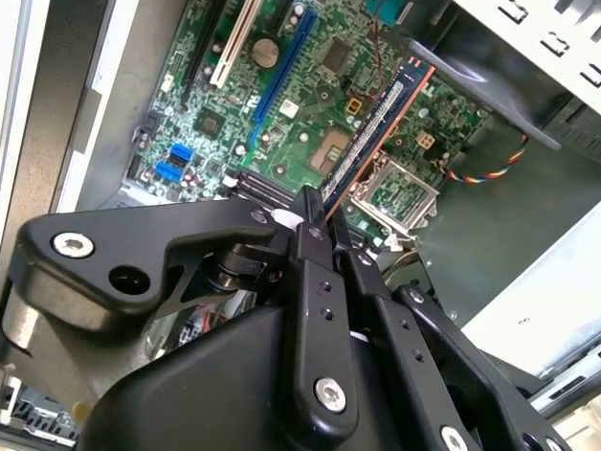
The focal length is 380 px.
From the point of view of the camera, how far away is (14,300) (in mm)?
67

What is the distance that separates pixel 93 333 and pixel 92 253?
0.56 inches

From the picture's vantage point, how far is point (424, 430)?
0.06 metres

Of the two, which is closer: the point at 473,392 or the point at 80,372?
the point at 80,372

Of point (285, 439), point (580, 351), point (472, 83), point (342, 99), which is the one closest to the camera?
point (285, 439)

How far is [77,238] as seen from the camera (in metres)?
0.07

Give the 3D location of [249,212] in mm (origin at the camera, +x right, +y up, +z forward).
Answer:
(-15, 4, 108)

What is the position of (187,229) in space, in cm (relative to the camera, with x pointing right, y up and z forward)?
(-2.6, -0.1, 8.7)

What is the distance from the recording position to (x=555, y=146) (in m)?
0.18

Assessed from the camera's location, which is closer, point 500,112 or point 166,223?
point 166,223

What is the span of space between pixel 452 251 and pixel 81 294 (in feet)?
0.89

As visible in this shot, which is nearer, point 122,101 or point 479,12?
point 479,12

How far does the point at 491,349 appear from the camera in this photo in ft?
0.81

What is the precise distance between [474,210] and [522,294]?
0.261ft

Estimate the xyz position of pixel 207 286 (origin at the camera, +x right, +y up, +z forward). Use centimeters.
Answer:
(-2.5, -1.7, 10.2)

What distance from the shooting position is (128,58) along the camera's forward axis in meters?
0.23

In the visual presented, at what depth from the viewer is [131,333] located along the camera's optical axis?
2.64 inches

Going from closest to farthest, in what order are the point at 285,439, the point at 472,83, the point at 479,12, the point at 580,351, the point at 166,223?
the point at 285,439
the point at 166,223
the point at 479,12
the point at 472,83
the point at 580,351

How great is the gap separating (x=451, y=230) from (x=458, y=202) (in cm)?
2.5

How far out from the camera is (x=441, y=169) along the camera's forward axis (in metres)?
0.33

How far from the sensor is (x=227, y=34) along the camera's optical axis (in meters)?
0.28

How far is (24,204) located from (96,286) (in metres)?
0.16
